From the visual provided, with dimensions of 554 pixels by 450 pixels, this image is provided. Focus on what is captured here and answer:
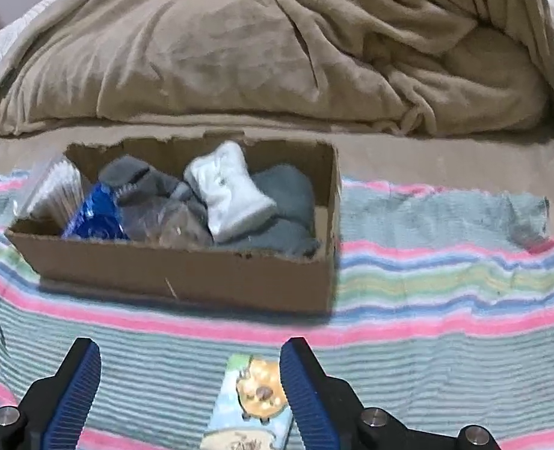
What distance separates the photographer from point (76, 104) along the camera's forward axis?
1.668 ft

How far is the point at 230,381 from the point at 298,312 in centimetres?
7.3

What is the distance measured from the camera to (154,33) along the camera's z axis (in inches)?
18.03

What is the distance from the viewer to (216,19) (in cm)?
44.0

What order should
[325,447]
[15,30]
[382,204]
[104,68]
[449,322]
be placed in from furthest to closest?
1. [15,30]
2. [104,68]
3. [382,204]
4. [449,322]
5. [325,447]

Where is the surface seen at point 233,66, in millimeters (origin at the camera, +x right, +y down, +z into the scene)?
(-49, -207, 451)

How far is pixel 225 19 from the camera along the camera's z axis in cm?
43.9

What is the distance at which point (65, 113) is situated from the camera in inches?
20.70

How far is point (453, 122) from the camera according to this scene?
0.463 m

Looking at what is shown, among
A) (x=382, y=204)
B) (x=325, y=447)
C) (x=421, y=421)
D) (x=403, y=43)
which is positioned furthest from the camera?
(x=403, y=43)

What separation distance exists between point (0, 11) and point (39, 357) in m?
2.329

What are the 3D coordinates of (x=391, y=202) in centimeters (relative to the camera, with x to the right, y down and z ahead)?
(11.0, -2.2, 34.1)

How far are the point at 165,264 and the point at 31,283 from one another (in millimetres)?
163

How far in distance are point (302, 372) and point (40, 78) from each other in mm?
626

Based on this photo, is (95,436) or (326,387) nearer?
(326,387)

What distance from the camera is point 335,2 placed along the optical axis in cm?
40.7

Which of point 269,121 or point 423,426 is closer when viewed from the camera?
point 423,426

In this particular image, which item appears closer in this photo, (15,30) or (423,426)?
(423,426)

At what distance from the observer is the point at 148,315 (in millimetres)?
257

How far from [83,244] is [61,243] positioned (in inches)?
0.82

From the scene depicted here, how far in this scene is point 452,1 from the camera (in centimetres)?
38.6

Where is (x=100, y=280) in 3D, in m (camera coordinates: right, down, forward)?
(-0.139, 0.044, 0.268)

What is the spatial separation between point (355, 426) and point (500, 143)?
1.773ft
